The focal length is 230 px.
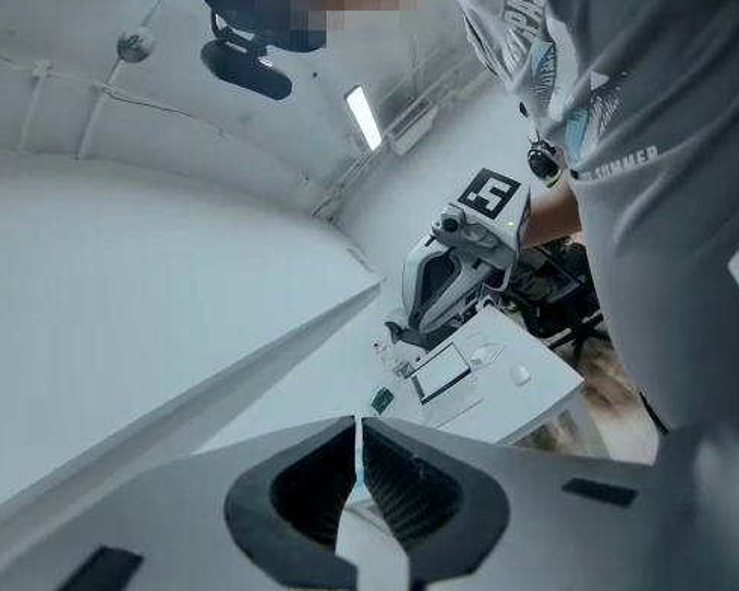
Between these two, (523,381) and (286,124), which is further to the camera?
(286,124)

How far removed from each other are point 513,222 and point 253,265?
1500 mm

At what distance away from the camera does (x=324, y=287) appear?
192.1 cm

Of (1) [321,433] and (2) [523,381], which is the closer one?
(1) [321,433]

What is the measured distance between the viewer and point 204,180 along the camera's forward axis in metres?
1.756

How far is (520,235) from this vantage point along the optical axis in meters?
0.206

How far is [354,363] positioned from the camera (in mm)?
1518

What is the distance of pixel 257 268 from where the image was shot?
54.91 inches

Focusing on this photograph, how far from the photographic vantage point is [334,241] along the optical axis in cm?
336.2

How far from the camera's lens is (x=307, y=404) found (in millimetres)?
994

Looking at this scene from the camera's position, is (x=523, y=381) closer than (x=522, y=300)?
Yes

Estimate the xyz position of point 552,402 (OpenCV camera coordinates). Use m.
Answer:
(0.490, 0.279, 0.483)

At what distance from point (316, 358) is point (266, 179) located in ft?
7.367

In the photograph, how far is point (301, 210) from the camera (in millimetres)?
3327

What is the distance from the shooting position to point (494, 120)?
304.9 centimetres

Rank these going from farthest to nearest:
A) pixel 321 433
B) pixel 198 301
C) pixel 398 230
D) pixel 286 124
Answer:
pixel 398 230 → pixel 286 124 → pixel 198 301 → pixel 321 433

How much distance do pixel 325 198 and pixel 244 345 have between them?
328.3 centimetres

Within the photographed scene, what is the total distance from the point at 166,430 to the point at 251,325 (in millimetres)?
591

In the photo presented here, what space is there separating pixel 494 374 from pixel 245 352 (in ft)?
3.290

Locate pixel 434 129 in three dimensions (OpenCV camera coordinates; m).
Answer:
(1.146, -2.878, 3.417)

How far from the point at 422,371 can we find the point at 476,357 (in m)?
0.359

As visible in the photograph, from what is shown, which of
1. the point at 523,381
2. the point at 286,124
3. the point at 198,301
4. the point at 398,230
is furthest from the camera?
the point at 398,230

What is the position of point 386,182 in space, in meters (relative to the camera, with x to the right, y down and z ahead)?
(0.311, -2.037, 3.872)
